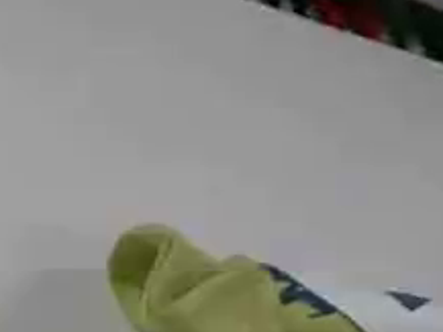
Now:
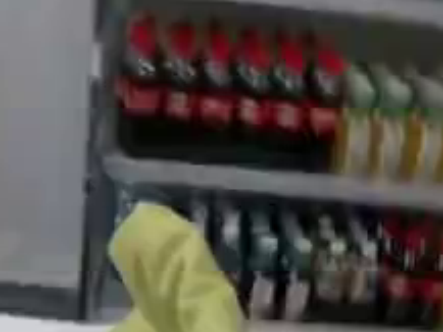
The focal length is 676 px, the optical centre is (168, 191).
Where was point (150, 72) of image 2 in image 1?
out of view
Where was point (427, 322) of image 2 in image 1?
hidden
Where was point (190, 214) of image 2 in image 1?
out of view
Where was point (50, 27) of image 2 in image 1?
out of view
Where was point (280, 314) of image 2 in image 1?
hidden
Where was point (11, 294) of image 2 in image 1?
out of view
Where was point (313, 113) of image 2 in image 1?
out of view
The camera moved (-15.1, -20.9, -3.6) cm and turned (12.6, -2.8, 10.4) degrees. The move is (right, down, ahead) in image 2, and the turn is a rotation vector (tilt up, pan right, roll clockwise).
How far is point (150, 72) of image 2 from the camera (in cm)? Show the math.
In image 1: out of view, so can't triangulate
Estimated depth ≈ 127.2 cm
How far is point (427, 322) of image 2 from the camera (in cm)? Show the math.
In image 1: hidden, so can't triangulate
Estimated depth ≈ 140.8 cm
